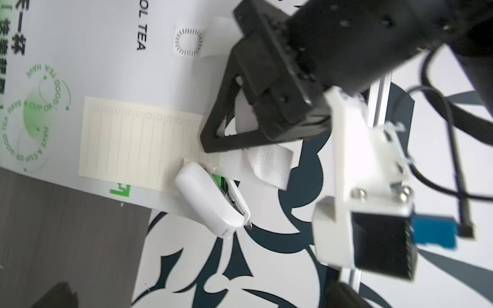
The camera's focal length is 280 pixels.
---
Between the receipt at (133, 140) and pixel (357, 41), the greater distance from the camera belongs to the receipt at (133, 140).
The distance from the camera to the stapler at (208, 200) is 19.9cm.
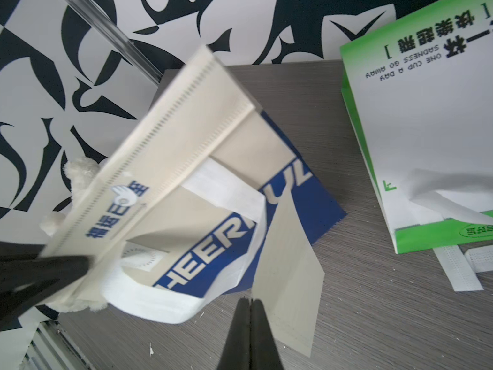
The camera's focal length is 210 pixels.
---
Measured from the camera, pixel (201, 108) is 10.1cm away.
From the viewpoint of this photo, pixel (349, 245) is 30.9cm away.
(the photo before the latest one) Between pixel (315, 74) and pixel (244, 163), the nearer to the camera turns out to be pixel (315, 74).
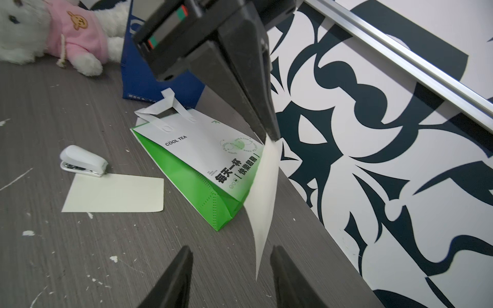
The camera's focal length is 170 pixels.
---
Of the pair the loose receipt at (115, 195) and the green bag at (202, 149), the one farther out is the green bag.
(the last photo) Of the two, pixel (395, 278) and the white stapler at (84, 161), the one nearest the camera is the white stapler at (84, 161).
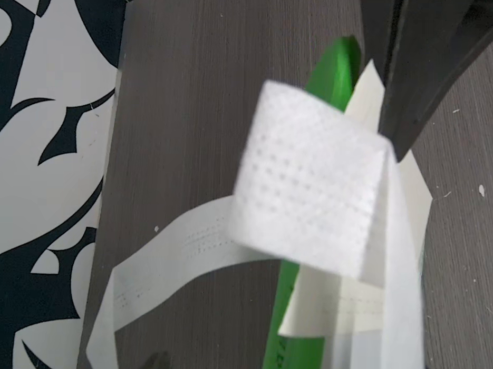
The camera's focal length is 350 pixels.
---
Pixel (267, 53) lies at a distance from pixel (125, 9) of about 33.0cm.
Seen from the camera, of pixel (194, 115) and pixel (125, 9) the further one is pixel (125, 9).
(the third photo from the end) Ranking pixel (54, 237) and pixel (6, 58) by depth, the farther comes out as pixel (6, 58).
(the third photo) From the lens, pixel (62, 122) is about 32.5cm away.
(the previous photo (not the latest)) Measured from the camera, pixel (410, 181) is 42.0cm away.
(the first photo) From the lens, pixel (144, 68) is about 22.4cm away.
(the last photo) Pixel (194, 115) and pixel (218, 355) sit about 29.0cm from each other.
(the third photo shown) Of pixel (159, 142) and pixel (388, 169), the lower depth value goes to pixel (159, 142).
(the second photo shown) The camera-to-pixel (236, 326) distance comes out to 7.6cm.
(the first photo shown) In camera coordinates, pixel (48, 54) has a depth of 23.4cm.
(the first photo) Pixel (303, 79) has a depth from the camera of 13.4cm.
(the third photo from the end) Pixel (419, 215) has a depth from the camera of 25.5cm.
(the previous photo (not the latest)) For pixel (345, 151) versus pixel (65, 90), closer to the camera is pixel (65, 90).
